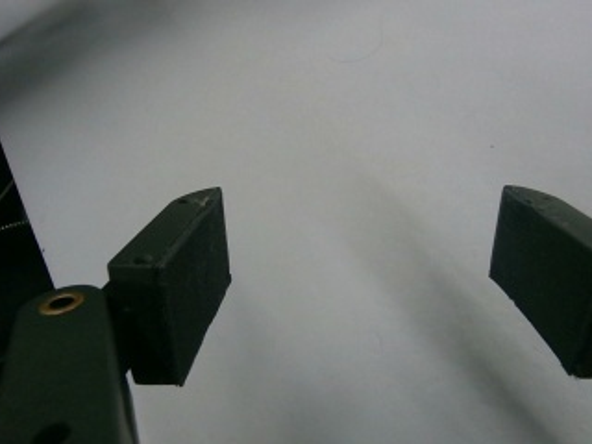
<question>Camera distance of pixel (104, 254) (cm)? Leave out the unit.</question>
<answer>20.4</answer>
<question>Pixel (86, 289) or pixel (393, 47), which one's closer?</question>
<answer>pixel (86, 289)</answer>
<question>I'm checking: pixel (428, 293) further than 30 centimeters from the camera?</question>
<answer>No.</answer>
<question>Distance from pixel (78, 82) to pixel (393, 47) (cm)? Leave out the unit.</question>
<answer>21.1</answer>
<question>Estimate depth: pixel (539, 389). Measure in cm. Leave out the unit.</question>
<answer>11.5</answer>
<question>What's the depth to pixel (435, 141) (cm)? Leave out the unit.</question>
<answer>16.5</answer>
